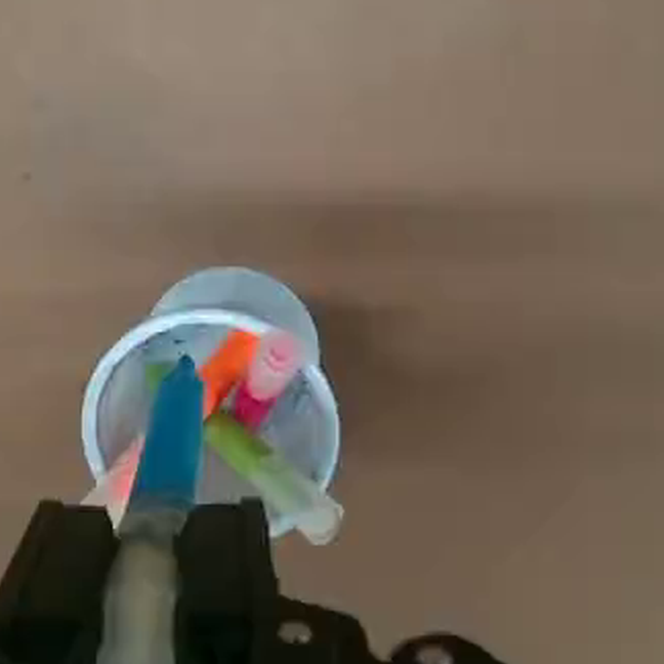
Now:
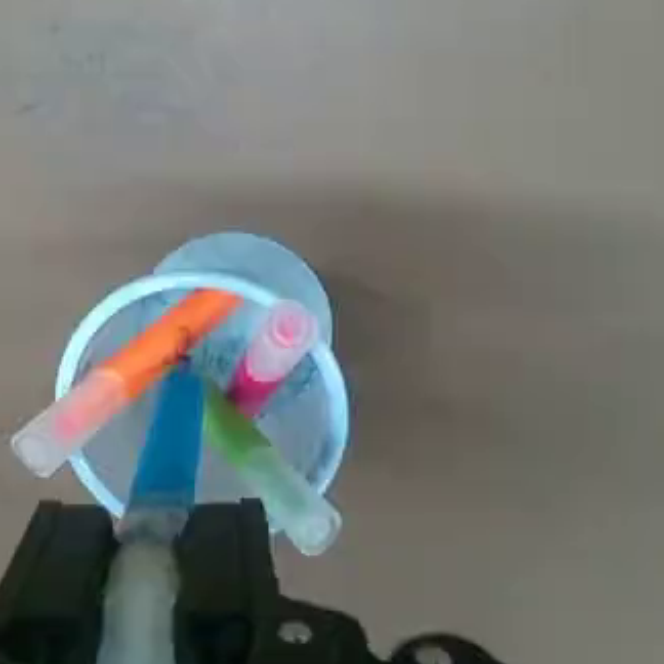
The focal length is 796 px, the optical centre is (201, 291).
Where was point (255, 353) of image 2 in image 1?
[252, 375]
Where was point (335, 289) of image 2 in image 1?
[317, 307]
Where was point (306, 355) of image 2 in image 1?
[298, 372]
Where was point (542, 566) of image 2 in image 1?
[534, 533]
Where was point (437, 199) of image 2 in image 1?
[399, 214]
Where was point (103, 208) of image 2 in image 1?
[101, 254]
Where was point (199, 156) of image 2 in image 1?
[183, 199]
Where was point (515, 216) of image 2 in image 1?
[470, 221]
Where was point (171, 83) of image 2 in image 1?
[150, 137]
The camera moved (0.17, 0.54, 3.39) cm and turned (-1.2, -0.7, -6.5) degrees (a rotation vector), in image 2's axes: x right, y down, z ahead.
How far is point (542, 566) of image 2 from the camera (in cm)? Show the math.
Match in image 1: (534, 533)
Lens distortion: small
With the camera's turn undone = (534, 533) rotated by (1.2, 0.7, 6.5) degrees = (515, 553)
Shift in x = 515 − 542 = -27 px
Pixels from centre = 515 − 201 = 314 px
Depth = (focal length × move right − pixels from centre × move ahead) / shift = (796 × 0.17 − 314 × 3.39) / (-27) = (135.32 − 1064.46) / (-27) = -929.14 / (-27) = 34.4 cm
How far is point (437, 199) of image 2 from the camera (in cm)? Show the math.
Match in image 1: (399, 214)
Lens distortion: small
With the camera's turn undone = (399, 214) rotated by (1.2, 0.7, 6.5) degrees = (418, 221)
Shift in y = 221 − 199 = 22 px
Pixels from centre = 221 − 291 = -70 px
Depth = (focal length × move down − pixels from centre × move ahead) / shift = (796 × 0.54 − (-70) × 3.39) / 22 = (429.84 − (-237.3)) / 22 = 667.14 / 22 = 30.3 cm
